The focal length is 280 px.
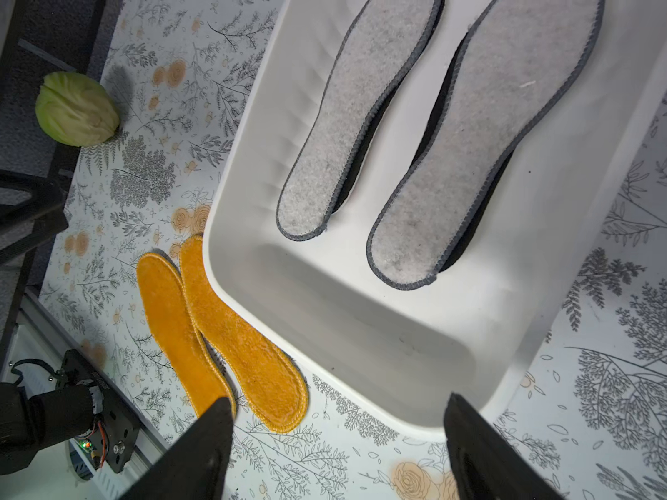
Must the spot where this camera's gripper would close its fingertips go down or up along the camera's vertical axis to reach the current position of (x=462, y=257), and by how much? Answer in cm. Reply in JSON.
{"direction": "up", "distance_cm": 4.6}

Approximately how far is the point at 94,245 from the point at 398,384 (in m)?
0.513

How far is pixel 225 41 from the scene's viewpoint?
0.367 metres

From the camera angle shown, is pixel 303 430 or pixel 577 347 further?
pixel 303 430

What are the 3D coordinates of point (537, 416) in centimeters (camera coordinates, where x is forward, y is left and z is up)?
(19.1, -14.0, -10.7)

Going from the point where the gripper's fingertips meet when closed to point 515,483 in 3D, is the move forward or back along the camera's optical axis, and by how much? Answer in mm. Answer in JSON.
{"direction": "back", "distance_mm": 33}

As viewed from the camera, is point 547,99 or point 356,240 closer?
point 547,99

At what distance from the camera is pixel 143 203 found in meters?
0.409

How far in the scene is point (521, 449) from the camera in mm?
193

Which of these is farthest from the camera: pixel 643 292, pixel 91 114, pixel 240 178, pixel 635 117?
pixel 91 114

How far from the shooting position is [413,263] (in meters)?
0.214

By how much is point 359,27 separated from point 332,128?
0.095m

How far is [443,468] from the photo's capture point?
21.2 cm

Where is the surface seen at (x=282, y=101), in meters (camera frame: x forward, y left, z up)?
(0.255, 0.046, 0.125)

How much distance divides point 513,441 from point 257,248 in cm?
25.6

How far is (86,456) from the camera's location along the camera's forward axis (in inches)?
15.31

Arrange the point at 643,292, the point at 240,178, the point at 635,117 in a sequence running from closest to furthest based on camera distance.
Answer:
the point at 635,117
the point at 643,292
the point at 240,178

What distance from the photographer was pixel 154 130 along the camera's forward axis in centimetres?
41.5

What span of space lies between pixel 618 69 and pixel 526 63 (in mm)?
52

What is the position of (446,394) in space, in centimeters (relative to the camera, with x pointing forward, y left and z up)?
(18.8, -7.6, -9.1)

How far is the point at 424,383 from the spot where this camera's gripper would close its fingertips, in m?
0.134

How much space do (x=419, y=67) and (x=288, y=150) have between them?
13.6 cm

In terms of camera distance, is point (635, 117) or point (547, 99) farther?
point (547, 99)

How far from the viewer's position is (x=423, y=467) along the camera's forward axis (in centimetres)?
21.9

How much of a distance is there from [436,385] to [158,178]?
0.423 metres

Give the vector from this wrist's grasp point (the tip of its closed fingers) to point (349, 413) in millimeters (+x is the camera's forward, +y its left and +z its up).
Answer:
(154, -13, -84)

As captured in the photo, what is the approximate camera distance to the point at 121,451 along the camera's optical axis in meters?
0.358
